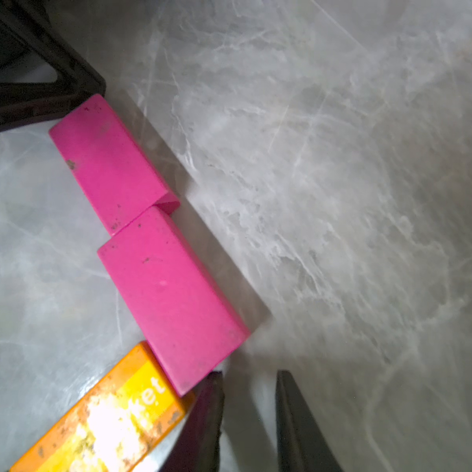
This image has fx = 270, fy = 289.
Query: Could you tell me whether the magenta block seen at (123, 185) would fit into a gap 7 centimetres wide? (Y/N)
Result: Y
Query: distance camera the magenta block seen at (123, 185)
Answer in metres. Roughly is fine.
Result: 0.11 metres
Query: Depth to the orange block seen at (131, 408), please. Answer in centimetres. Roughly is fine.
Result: 9 centimetres
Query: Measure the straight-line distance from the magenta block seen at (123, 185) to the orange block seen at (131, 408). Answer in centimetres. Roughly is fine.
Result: 8 centimetres
